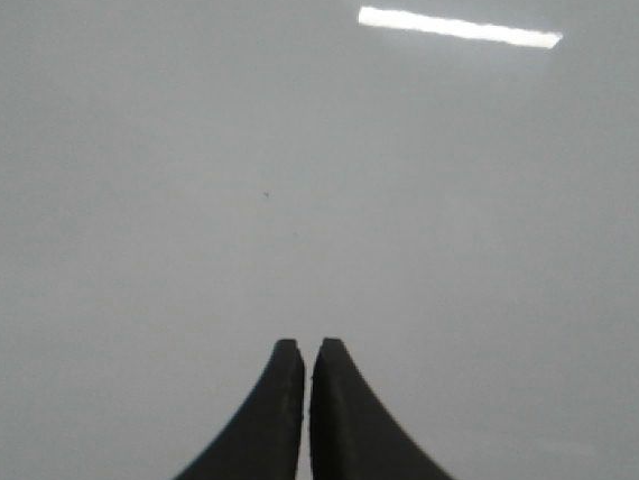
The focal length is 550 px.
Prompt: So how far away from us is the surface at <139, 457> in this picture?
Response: Its depth is about 28.0 cm.

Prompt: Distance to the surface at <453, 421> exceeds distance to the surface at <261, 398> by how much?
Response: The surface at <453, 421> sits 19.9 cm further back.

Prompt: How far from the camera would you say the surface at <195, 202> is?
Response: Depth: 29.3 cm.

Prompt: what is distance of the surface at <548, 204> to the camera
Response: Depth: 29.9 cm.

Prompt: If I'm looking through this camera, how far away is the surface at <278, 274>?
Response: The camera is 29.1 cm from the surface at <278, 274>.

